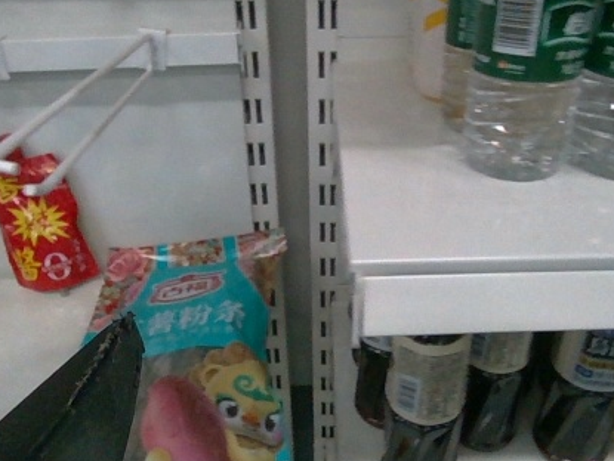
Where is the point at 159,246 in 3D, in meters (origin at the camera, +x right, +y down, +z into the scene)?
(-0.168, 0.018, 0.683)

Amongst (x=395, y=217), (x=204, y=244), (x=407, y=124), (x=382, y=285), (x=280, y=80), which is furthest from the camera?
(x=204, y=244)

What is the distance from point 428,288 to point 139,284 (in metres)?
0.43

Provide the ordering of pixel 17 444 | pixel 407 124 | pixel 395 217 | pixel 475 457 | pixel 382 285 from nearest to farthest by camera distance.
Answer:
pixel 17 444 → pixel 382 285 → pixel 395 217 → pixel 407 124 → pixel 475 457

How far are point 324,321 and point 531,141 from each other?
0.46 metres

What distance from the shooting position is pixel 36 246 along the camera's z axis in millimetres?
648

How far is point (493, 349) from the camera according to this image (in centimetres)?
47.4

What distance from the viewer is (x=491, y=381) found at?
1.611ft

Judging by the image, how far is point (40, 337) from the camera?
1.994 feet

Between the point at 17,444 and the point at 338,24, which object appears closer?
the point at 17,444

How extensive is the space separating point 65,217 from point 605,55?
1.778 feet

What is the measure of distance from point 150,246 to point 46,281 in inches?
4.58

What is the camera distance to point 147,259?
67.4 centimetres

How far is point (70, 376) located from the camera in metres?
0.08

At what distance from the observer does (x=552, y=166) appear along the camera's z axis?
13.75 inches

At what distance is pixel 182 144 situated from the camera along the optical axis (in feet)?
2.05

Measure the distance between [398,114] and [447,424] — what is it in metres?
0.24

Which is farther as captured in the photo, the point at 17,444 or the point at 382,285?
the point at 382,285

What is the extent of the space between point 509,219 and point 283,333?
507 mm

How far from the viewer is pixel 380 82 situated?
520 mm

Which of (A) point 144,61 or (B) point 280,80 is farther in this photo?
(B) point 280,80

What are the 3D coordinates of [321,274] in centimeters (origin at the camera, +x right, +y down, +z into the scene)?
(1.8, 5.3, 72.0)

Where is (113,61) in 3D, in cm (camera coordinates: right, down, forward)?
(-17.5, -15.4, 53.6)
